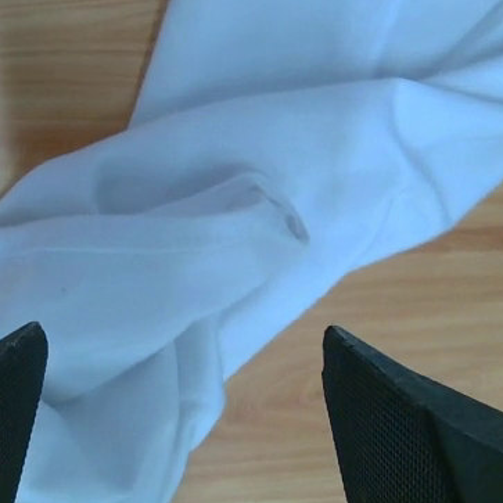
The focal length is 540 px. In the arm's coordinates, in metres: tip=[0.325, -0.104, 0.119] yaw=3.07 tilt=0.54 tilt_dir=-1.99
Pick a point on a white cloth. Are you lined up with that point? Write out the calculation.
White cloth: pixel (348, 83)
Going straight down, the gripper lands at: (152, 268)
Error right in the image ≈ 0.088 m
Error up in the image ≈ 0.064 m
Image right, in the arm's axes = (cos(yaw), sin(yaw)) = (cos(3.07), sin(3.07)) = (-0.997, 0.072)
Image up, in the arm's axes = (-sin(yaw), cos(yaw)) = (-0.072, -0.997)
Move = error right × image right + error up × image up = 0.088 × (-0.997, 0.072) + 0.064 × (-0.072, -0.997) = (-0.092, -0.057) m
Goal = tip + move = (0.325, -0.104) + (-0.092, -0.057) = (0.233, -0.161) m
Length of the move = √((-0.092)² + (-0.057)²) = 0.108 m
Lined up (within 0.02 m)? 0.108 ≥ 0.02, so no
